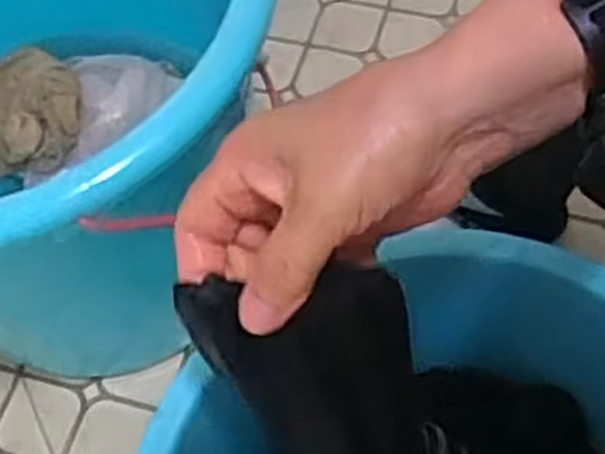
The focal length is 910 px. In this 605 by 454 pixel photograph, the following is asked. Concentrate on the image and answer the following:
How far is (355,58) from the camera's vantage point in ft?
3.28

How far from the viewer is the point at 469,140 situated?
0.33 meters

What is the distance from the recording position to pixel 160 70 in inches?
33.91

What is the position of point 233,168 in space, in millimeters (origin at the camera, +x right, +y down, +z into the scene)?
(-25, -22, 344)

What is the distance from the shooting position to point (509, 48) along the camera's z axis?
0.32m

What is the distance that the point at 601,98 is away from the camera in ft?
1.13

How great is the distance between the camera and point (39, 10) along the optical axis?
0.84 metres

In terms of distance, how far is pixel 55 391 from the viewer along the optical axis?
84.5 cm

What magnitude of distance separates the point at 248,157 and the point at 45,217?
8.30 inches

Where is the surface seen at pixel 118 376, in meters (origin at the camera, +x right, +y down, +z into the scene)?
(-0.165, 0.135, 0.839)

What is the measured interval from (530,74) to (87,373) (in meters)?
0.60

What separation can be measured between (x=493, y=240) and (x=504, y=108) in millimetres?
209

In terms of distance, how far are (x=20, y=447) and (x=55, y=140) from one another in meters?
0.27

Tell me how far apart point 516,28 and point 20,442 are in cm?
65.2

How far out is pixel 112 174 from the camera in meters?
0.52

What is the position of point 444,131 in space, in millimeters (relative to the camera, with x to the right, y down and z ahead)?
(51, -34, 319)

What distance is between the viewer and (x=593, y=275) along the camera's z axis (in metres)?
0.51
